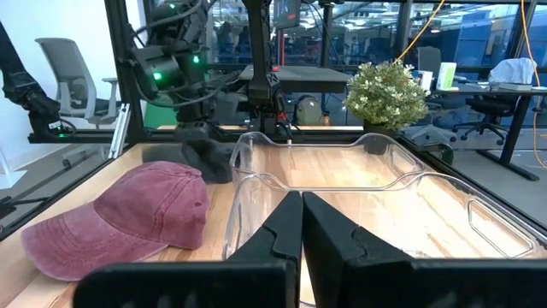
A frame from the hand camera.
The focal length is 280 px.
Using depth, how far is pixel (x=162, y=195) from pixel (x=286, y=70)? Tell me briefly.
It comes to 1.14 m.
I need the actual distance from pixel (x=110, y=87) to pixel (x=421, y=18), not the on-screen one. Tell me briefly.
roughly 4.00 m
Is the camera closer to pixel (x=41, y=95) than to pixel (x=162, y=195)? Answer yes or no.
No
